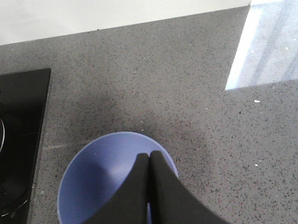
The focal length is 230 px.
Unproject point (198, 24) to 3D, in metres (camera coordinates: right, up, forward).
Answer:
(0.108, 0.186, 0.518)

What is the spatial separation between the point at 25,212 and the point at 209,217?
1.183 ft

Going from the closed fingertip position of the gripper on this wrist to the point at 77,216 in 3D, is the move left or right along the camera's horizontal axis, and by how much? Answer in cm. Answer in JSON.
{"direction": "left", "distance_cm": 9.2}

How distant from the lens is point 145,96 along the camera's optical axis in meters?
0.431

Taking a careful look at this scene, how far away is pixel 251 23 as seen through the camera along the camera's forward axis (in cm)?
50.5

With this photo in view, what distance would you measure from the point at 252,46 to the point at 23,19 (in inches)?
19.39

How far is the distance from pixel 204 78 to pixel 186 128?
11.3cm

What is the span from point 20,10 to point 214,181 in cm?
50.5

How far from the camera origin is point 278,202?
1.030 ft

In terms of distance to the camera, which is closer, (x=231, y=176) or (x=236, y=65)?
(x=231, y=176)

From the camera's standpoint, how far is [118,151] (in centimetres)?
33.4

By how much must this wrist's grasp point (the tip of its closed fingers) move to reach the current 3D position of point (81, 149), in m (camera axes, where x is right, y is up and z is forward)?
(-0.093, -0.025, 0.188)

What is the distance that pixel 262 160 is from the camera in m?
0.347

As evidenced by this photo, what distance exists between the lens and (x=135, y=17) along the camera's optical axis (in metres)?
0.541

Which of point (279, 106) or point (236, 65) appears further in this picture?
point (236, 65)

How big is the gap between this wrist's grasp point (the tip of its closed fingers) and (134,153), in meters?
0.220

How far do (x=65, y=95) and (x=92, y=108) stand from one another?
69mm

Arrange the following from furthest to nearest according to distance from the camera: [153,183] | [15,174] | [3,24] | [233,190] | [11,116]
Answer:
1. [3,24]
2. [11,116]
3. [15,174]
4. [233,190]
5. [153,183]

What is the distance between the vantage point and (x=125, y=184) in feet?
0.274

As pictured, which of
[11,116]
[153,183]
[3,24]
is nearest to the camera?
[153,183]

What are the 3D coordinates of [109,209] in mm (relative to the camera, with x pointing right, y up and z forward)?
(-12, -30, 68)

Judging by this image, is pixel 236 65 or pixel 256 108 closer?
pixel 256 108

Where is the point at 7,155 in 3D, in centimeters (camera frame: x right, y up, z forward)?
(-24.3, -8.1, 38.9)

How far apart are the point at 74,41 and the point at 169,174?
50.8 cm

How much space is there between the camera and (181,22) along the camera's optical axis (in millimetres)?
527

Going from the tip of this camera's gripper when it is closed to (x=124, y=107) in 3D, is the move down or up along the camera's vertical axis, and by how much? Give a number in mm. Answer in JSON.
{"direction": "up", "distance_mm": 32}

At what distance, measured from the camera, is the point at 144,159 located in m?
0.103
